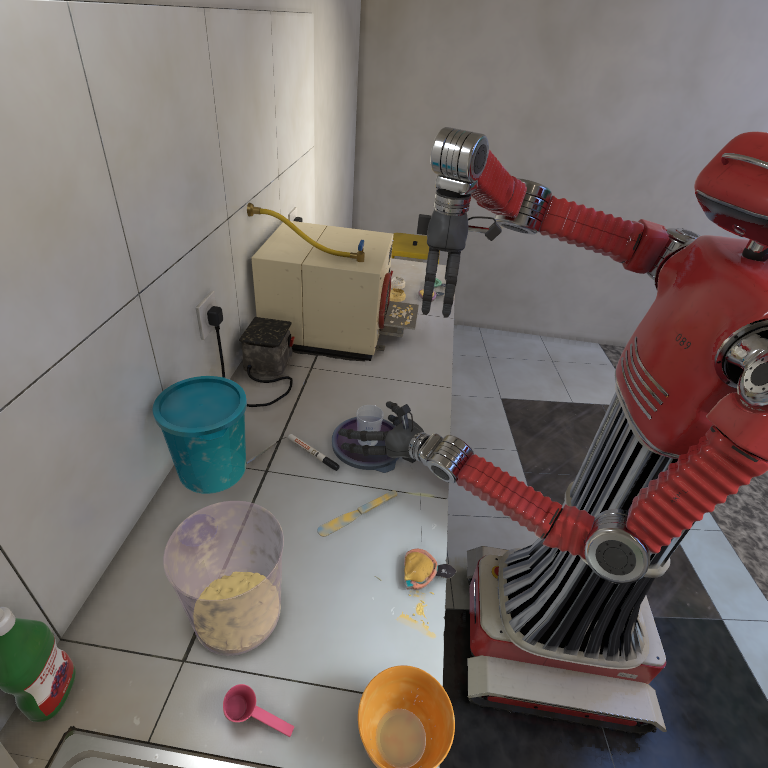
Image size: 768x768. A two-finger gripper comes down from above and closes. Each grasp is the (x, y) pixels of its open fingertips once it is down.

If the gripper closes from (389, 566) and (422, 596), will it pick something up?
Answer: No

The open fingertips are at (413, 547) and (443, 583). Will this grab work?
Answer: Yes

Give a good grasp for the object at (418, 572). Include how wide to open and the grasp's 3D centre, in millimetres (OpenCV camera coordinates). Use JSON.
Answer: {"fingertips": [[400, 556], [433, 585]], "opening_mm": 80, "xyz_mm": [60, 344, 902]}

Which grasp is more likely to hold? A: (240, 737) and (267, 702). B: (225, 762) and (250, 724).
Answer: A

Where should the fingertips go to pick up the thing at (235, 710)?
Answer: [[244, 739], [267, 704]]

